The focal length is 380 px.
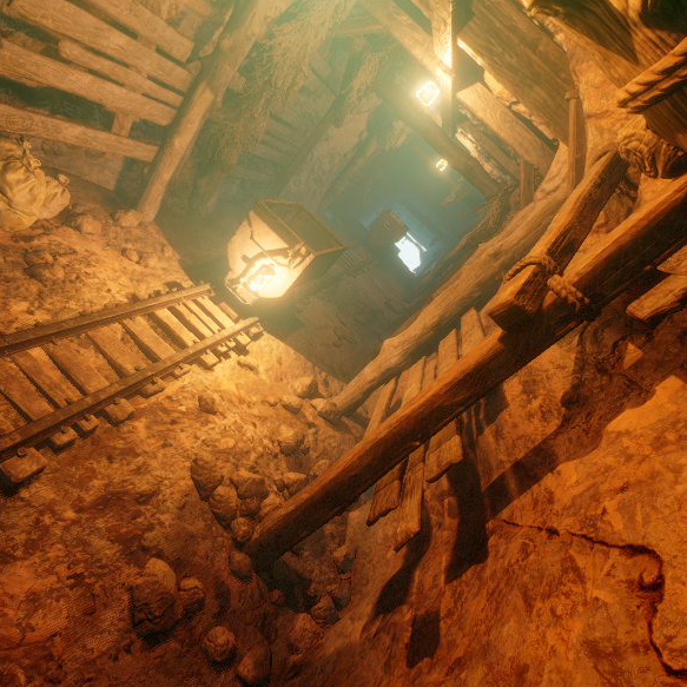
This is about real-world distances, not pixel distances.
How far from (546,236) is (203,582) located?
3225 millimetres

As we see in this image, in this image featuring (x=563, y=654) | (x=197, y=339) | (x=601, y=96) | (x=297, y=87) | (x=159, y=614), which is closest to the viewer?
(x=563, y=654)

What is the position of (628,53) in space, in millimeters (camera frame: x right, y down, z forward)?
(1071, -1093, 1419)

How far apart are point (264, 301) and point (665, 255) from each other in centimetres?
436

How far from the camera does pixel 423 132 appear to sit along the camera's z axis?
24.9 ft

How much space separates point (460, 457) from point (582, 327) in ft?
4.38

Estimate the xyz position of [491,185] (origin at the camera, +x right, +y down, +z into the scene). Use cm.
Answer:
(296, -317, 754)

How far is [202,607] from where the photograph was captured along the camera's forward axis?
8.45ft

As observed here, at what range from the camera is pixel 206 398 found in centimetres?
371

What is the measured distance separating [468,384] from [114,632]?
2554mm

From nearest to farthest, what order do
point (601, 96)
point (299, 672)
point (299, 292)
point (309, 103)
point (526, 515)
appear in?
point (526, 515) → point (299, 672) → point (601, 96) → point (299, 292) → point (309, 103)

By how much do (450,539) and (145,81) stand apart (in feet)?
17.9

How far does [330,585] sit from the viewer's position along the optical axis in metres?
3.50

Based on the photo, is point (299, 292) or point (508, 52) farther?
point (299, 292)

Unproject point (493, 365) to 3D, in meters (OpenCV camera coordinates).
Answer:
(0.81, 0.12, 2.07)

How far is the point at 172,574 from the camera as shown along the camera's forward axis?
8.25ft

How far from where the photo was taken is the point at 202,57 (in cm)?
449

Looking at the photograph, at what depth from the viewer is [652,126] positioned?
5.34ft

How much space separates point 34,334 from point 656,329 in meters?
4.26

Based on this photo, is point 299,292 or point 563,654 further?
point 299,292

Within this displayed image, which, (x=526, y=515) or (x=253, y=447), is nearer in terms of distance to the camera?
(x=526, y=515)

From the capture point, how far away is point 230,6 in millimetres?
4463

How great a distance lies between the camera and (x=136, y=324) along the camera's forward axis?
12.6 ft
